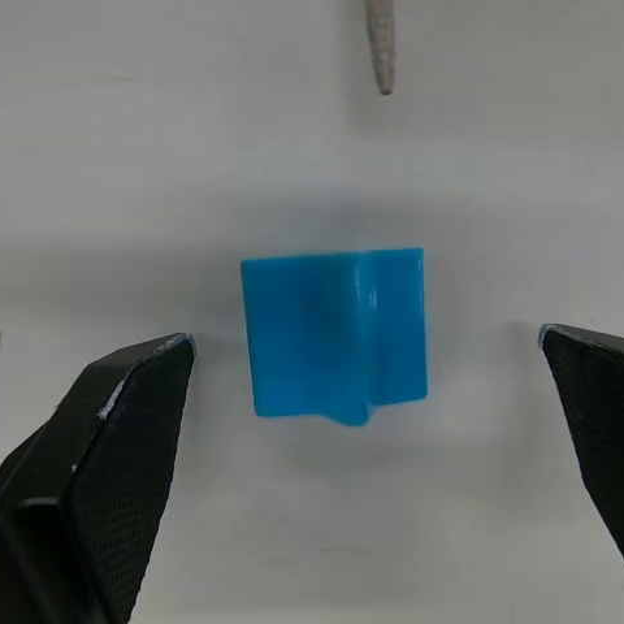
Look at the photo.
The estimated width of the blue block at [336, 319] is 3 cm.
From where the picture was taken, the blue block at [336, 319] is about 9 cm away.
